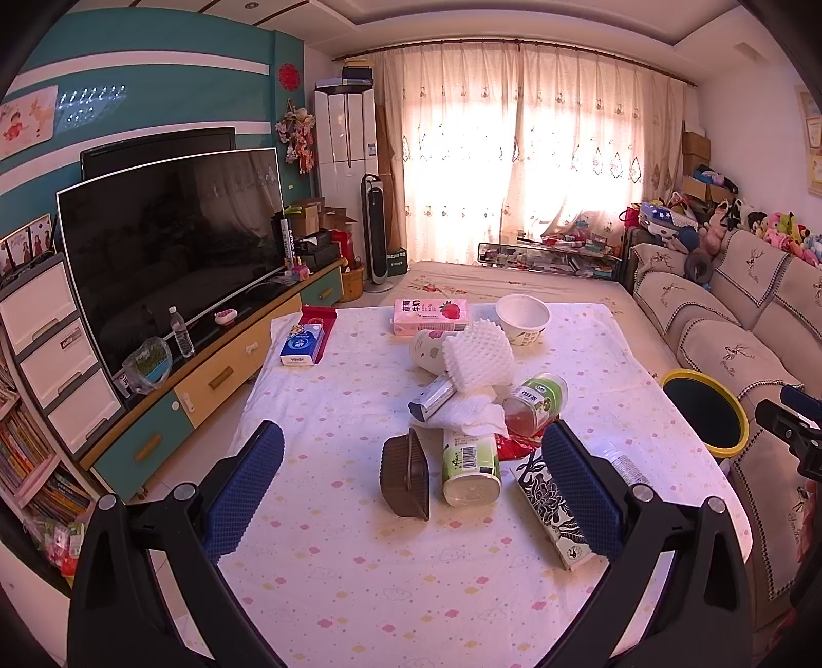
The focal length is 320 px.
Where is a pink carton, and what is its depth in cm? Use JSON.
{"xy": [412, 314], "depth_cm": 51.1}
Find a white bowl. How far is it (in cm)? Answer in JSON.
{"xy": [523, 316], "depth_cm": 49.8}
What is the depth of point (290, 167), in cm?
211.9
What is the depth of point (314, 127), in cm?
207.7
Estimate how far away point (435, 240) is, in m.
2.942
